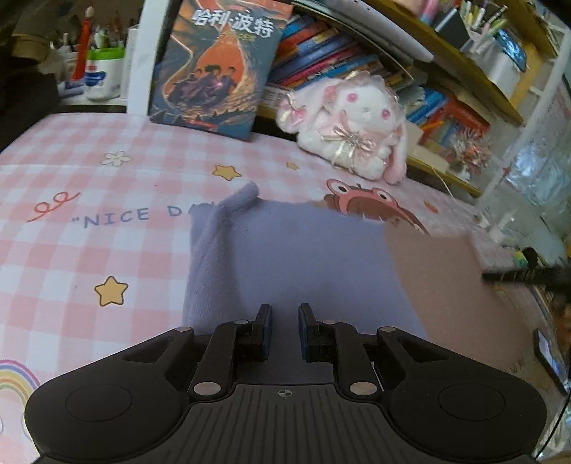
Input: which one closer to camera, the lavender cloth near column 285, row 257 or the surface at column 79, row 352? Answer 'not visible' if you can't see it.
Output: surface at column 79, row 352
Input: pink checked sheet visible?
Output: Yes
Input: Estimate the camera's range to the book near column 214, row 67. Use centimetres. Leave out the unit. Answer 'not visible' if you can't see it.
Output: 31.4
